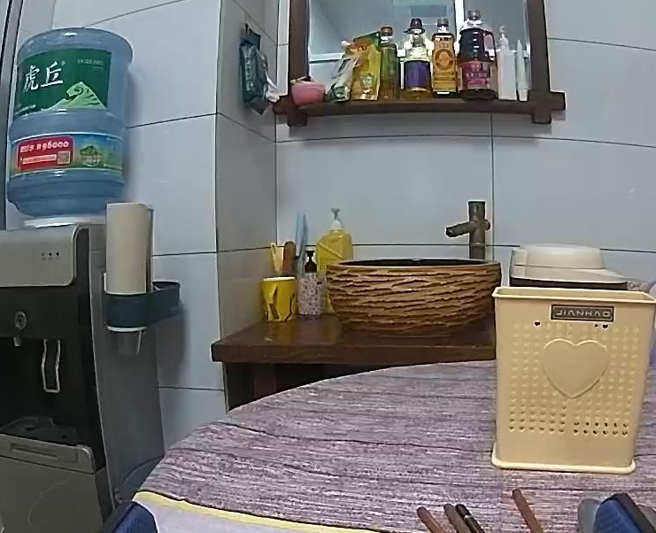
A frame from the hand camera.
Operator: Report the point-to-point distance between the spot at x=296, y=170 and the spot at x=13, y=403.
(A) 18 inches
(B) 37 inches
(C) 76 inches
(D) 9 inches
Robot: (B)
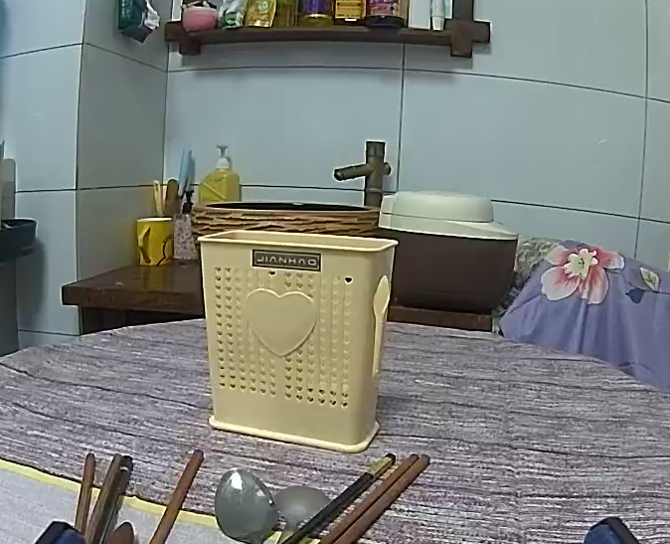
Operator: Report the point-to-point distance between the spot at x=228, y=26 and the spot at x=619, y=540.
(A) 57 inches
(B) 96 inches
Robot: (A)
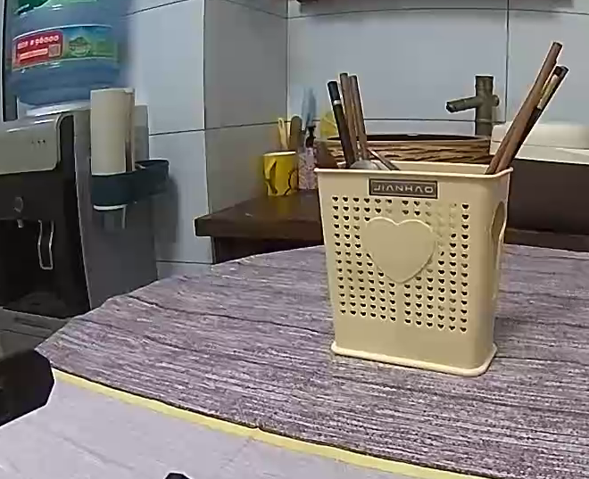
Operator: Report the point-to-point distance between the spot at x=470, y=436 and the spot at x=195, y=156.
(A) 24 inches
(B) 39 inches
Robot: (B)
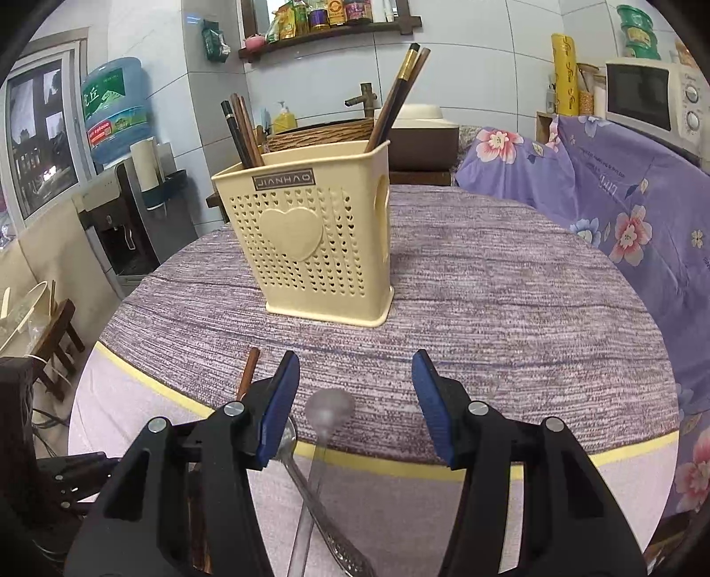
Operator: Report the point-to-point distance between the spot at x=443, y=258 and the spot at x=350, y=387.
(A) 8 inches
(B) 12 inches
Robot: (A)
